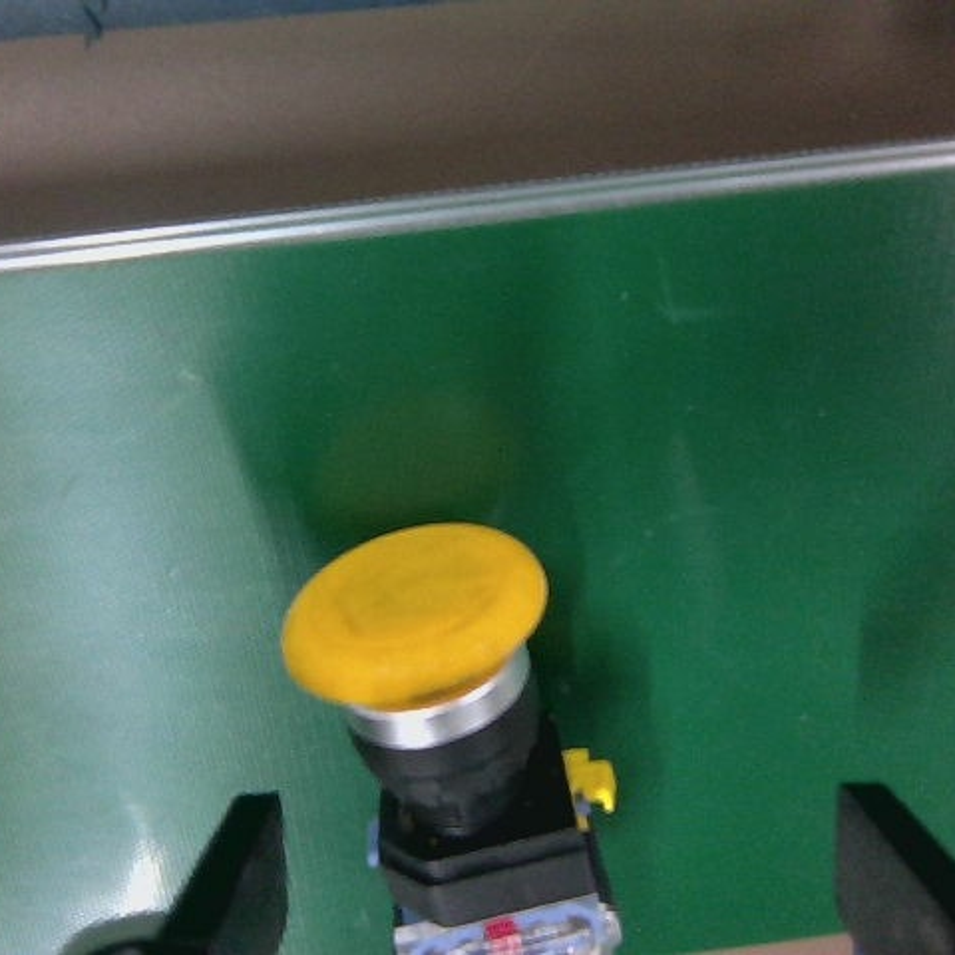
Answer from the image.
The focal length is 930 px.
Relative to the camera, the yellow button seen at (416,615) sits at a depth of 5.1 in.
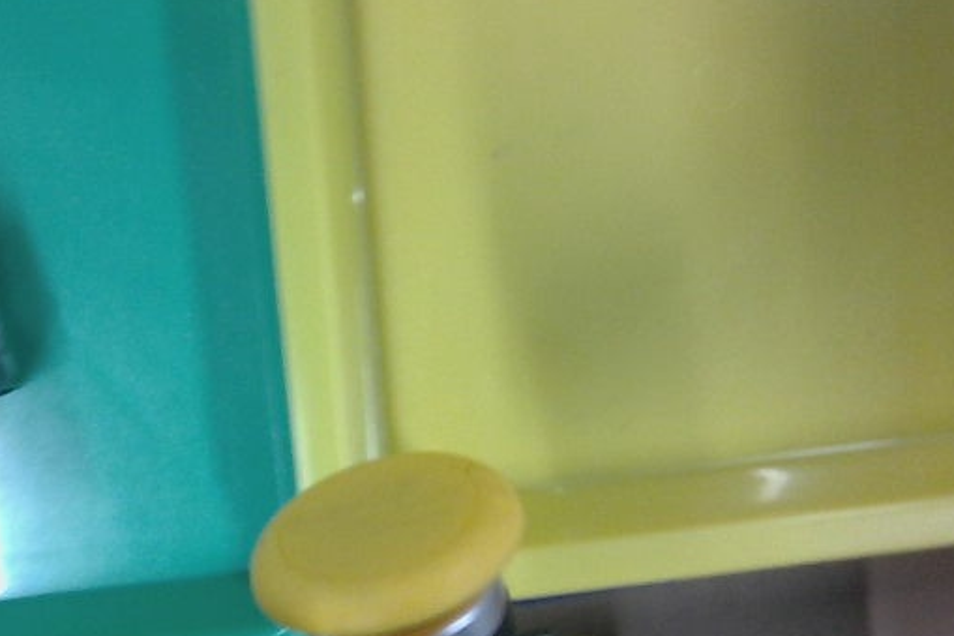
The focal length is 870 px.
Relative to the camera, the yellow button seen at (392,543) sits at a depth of 5.1 in.
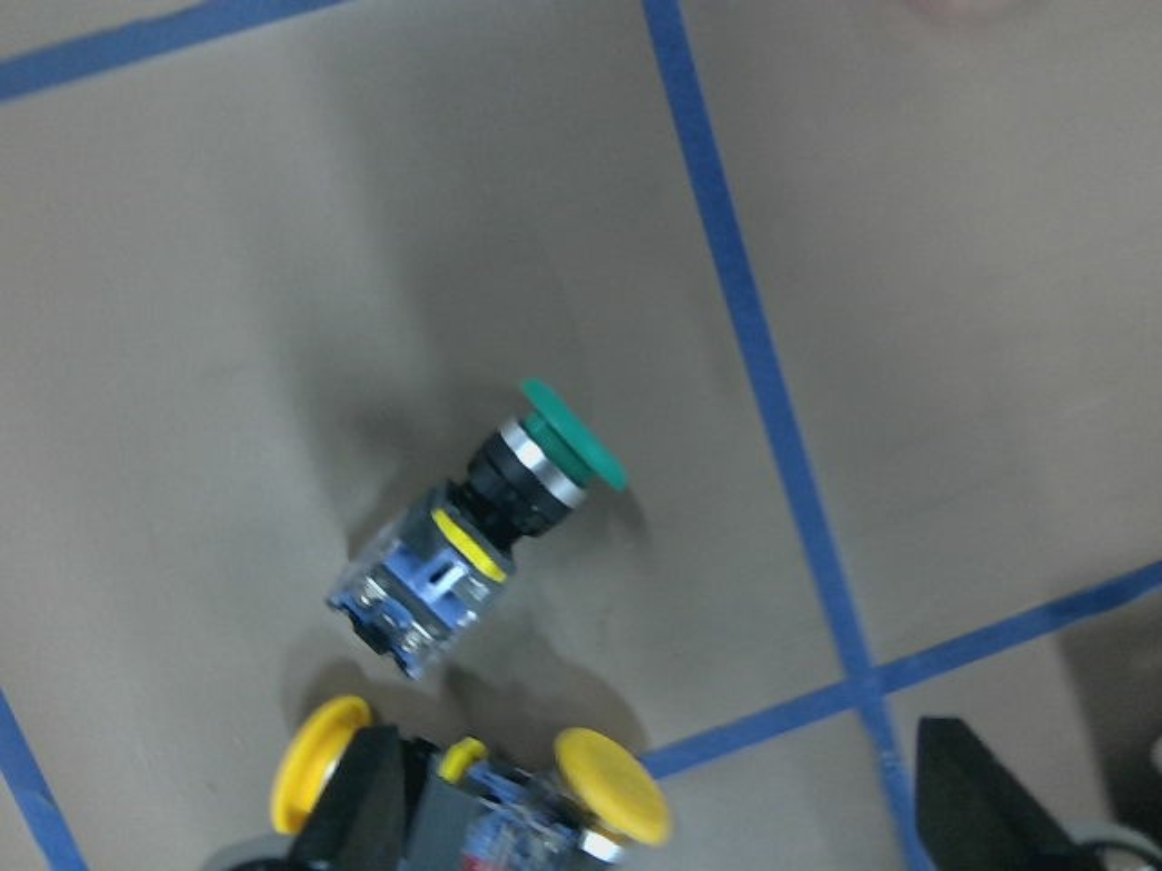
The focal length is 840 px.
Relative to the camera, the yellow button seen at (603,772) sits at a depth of 9.1 in.
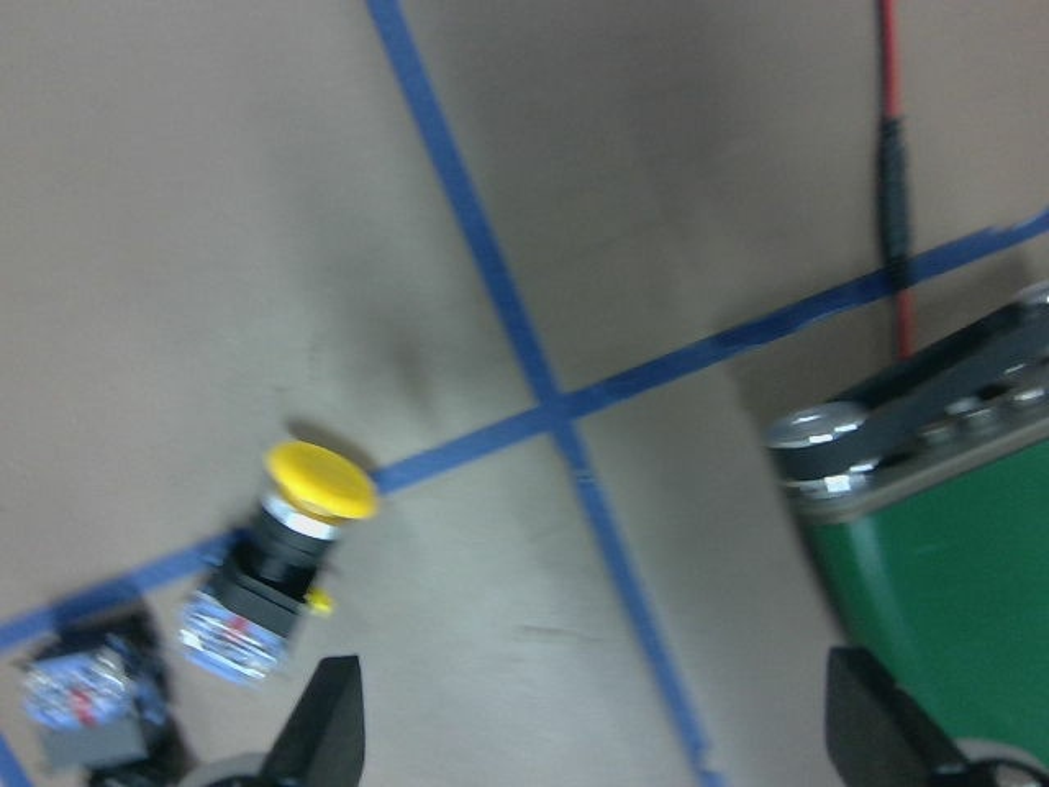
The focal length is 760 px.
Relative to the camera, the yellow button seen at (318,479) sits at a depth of 9.8 in.
